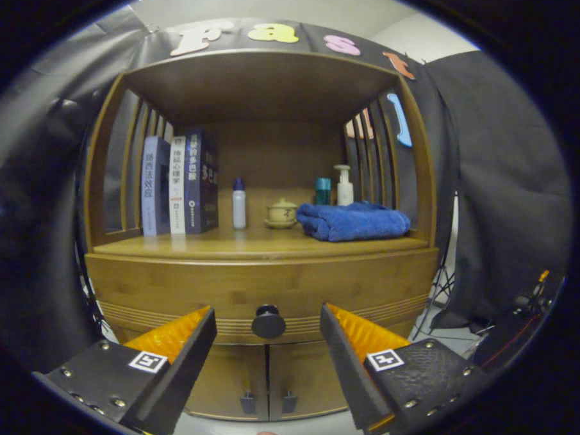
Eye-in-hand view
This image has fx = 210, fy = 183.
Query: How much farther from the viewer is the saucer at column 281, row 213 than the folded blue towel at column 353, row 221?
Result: About 17.0 cm
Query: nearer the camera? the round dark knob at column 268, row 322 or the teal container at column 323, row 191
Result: The round dark knob
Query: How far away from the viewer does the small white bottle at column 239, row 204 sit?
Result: About 47.5 cm
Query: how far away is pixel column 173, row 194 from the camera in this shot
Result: About 39.4 cm
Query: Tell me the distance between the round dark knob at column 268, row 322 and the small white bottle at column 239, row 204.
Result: About 34.2 cm
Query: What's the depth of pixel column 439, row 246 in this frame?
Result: About 78.3 cm
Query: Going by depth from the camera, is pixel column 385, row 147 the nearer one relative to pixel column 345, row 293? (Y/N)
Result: N
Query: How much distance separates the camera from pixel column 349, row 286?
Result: About 24.7 cm
